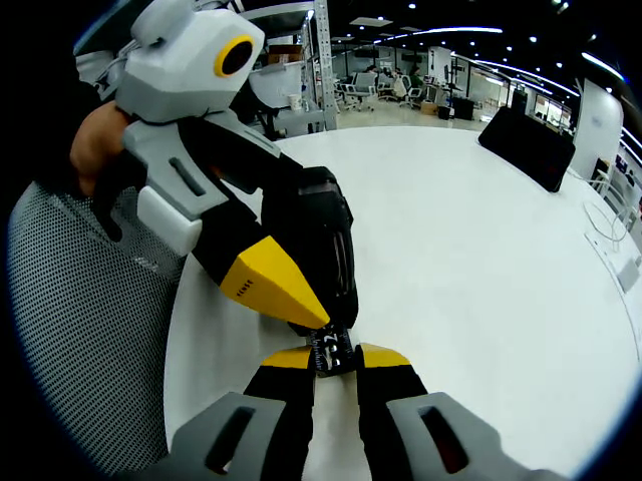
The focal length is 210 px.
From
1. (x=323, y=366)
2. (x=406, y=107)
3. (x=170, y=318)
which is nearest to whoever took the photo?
(x=323, y=366)

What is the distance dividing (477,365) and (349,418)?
9.0 cm

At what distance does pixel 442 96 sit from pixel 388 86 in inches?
50.06

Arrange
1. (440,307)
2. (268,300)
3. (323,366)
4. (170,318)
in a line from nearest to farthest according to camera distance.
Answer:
(268,300)
(323,366)
(440,307)
(170,318)

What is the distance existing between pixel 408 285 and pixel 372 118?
370.7cm

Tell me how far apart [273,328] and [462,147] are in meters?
0.463

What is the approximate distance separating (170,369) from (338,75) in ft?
18.525

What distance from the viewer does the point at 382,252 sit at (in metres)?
0.177

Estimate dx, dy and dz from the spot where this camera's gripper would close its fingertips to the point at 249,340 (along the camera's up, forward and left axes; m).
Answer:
(-0.004, 0.007, 0.060)

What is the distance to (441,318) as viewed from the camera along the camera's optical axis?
0.130 meters

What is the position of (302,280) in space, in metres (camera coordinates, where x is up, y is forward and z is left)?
(-0.015, 0.091, 0.011)

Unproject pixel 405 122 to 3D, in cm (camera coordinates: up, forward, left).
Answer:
(199.8, 286.7, -124.2)

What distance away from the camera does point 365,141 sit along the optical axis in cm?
36.5

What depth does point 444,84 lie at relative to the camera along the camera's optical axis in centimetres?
337.7

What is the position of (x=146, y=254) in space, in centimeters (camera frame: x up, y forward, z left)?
(-0.8, 16.1, 18.8)

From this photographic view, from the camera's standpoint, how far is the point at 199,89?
0.074 metres

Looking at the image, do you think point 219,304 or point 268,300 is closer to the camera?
point 268,300

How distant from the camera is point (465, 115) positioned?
331.1 cm

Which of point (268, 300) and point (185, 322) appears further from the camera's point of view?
point (185, 322)

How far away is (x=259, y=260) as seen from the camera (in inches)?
3.14

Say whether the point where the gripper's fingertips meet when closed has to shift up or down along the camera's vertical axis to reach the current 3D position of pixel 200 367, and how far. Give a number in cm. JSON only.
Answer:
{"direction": "down", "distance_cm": 2.7}

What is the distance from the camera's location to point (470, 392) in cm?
8.8

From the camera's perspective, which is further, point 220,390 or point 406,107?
point 406,107

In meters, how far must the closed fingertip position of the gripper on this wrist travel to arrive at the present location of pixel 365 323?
0.025

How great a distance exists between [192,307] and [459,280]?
0.227m

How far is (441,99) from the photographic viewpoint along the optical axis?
132.97 inches

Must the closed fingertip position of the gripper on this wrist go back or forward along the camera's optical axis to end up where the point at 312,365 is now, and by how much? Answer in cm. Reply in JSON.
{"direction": "back", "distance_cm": 3.5}
